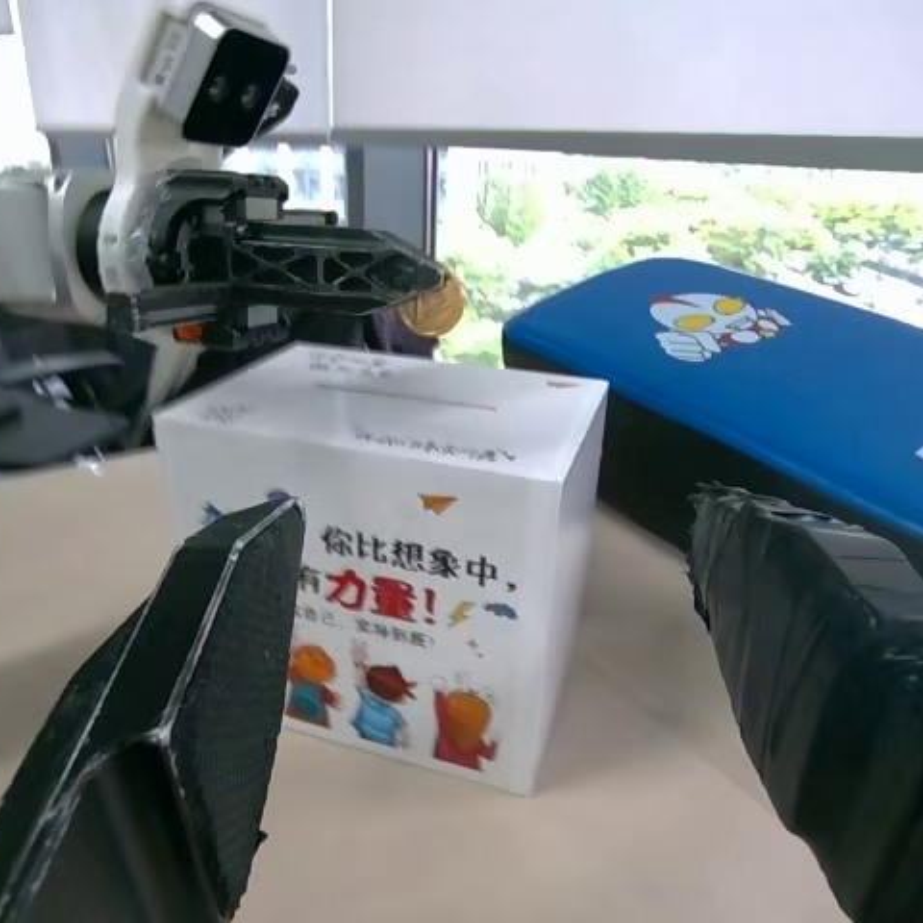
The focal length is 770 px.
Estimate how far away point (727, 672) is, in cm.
9.1
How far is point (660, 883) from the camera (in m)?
0.278
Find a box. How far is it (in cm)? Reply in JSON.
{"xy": [443, 479], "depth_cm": 27.0}
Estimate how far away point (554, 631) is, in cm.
29.4
